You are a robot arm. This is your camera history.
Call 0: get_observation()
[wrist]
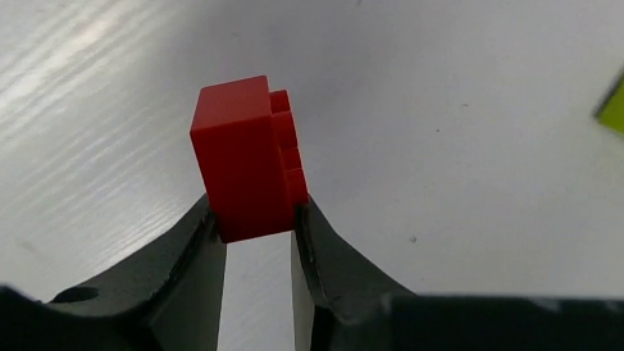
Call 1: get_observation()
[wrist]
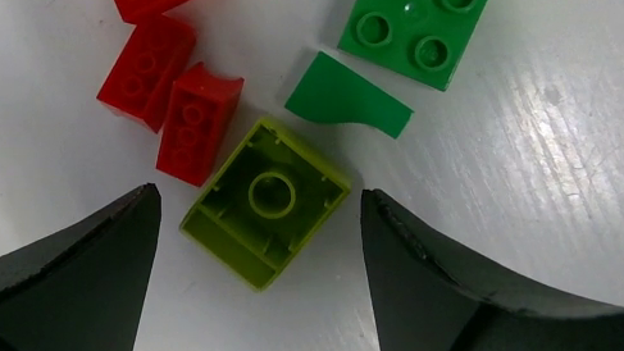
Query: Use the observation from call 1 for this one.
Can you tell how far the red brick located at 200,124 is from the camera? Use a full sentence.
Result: From the lens, the red brick located at 200,124 is about 0.146 m away.
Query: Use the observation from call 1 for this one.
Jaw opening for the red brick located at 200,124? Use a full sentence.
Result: The true width of the red brick located at 200,124 is 0.017 m.
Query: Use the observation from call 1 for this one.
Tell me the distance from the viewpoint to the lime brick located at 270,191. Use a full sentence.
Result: Measured from the camera, the lime brick located at 270,191 is 0.143 m away.
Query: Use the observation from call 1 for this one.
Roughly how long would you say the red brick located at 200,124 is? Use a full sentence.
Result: The actual length of the red brick located at 200,124 is close to 0.033 m.
